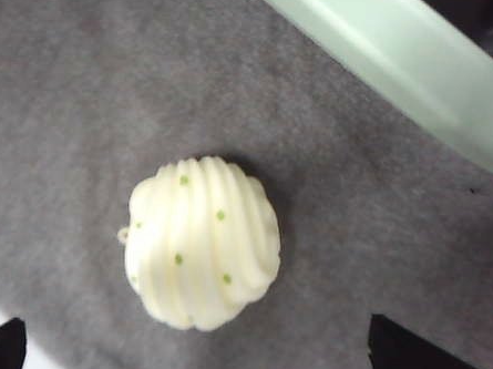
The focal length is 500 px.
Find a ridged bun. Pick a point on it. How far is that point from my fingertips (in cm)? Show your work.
Where the fingertips would meet: pixel (201, 333), depth ≈ 12.3 cm
Ridged bun: pixel (202, 242), depth ≈ 15.7 cm
Forward = object depth − fingertip depth = 15.7 − 12.3 = 3.4 cm
Right of the fingertips ≈ 0.1 cm
Down from the fingertips ≈ -2.1 cm
Distance = √(forward² + right² + down²) = √(3.4² + 0.1² + (-2.1)²) = 4.0 cm
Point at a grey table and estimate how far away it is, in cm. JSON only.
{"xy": [1, 116], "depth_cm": 19.5}
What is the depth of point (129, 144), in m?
0.188
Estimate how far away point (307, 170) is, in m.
0.179
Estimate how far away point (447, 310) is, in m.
0.173
